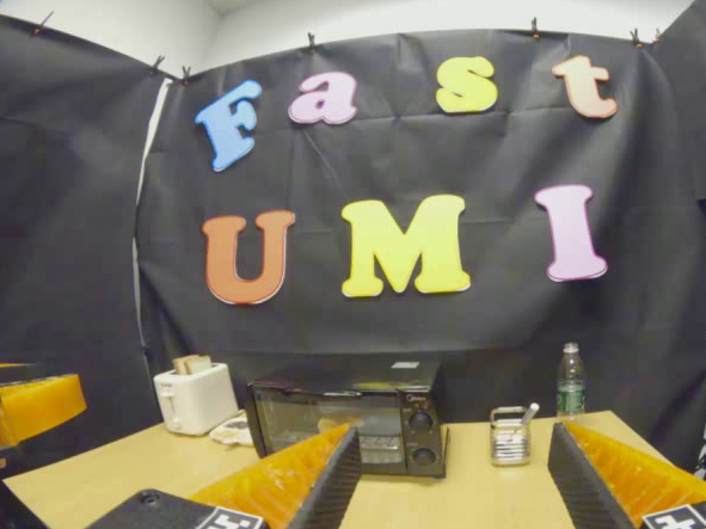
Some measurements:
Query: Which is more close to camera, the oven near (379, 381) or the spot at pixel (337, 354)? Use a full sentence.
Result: Depth-wise, of the oven near (379, 381) and the spot at pixel (337, 354), the nearer is the oven near (379, 381).
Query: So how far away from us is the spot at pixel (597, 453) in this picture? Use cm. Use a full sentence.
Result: Looking through the camera, the spot at pixel (597, 453) is about 9.9 cm away.
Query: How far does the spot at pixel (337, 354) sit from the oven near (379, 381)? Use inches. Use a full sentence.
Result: The segment joining the oven near (379, 381) and the spot at pixel (337, 354) has a length of 16.7 in.
